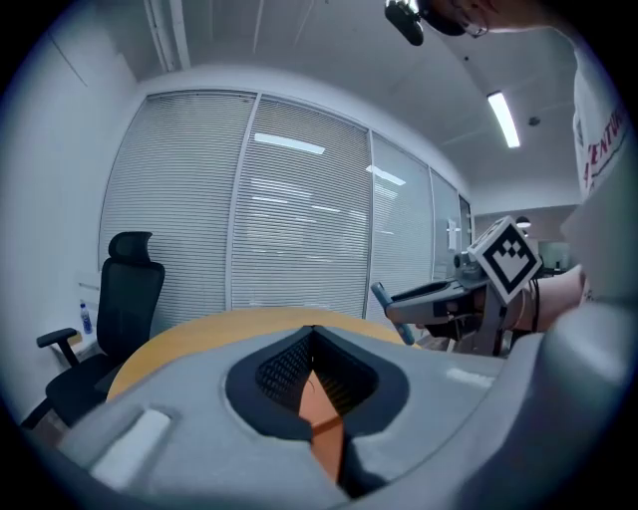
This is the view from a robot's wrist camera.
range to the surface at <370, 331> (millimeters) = 633
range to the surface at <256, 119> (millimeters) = 874
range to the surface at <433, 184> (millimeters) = 1699
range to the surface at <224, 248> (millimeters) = 854
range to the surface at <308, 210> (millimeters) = 1051
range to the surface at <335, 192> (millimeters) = 1129
